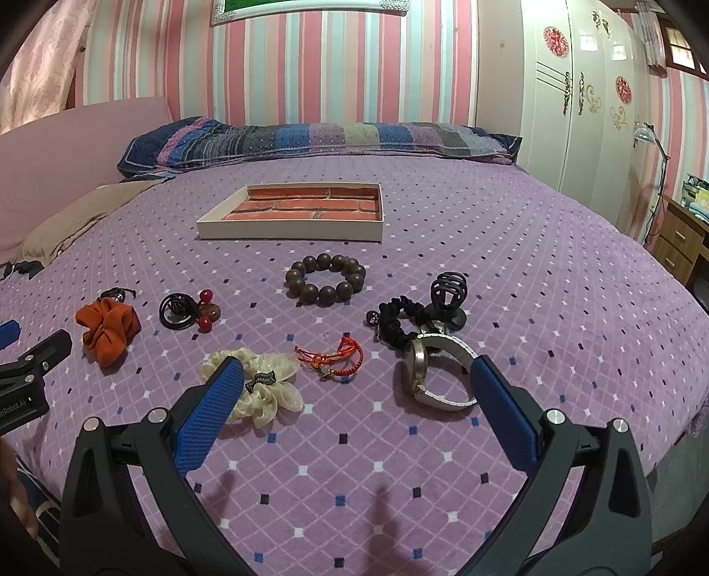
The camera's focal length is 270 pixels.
From the viewpoint of this photo, the bed near (553, 310) is 0.28 meters away.
From the viewpoint of this photo, the watch near (436, 372) is 0.22 meters away.
Measured point to point, the bed near (553, 310) and the watch near (436, 372) are 0.20 meters apart.
The spot at pixel (466, 371) sits 0.22 meters from the camera.
